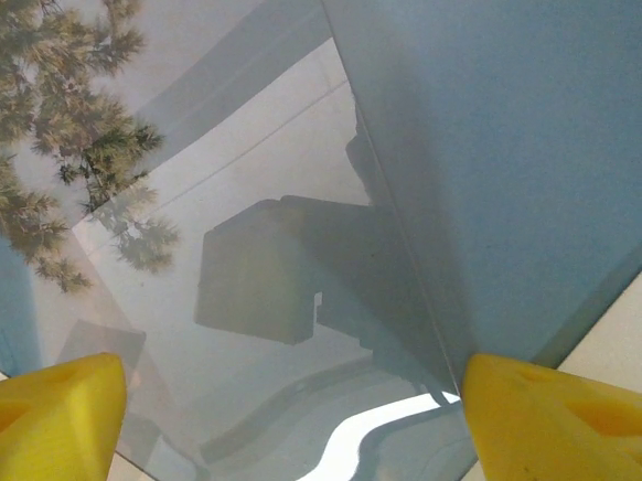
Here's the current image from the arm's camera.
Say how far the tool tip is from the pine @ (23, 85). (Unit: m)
Roughly 0.096 m
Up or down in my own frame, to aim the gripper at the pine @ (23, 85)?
Up
